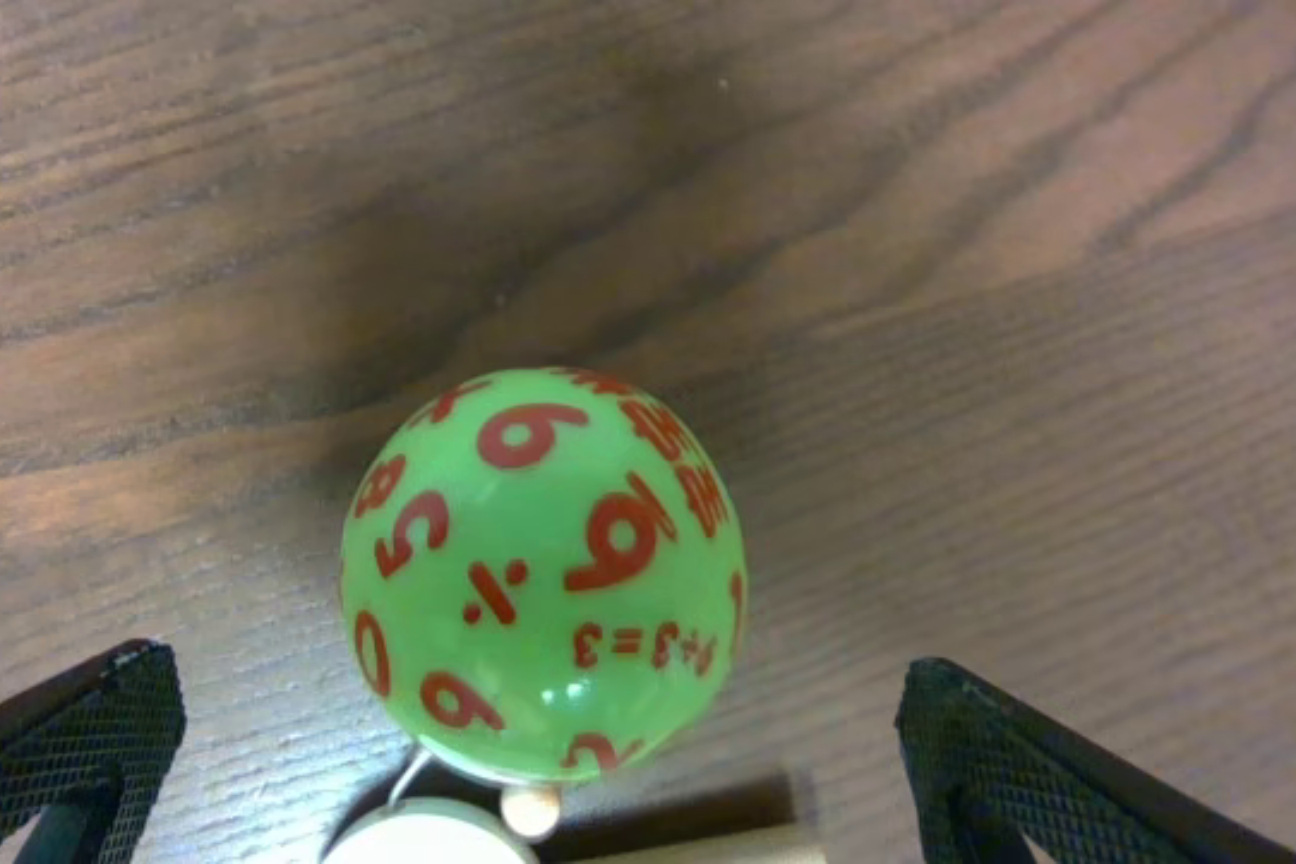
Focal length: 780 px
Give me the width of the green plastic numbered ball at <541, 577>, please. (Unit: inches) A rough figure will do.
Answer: 2
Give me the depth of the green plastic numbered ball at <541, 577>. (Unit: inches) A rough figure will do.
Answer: 4
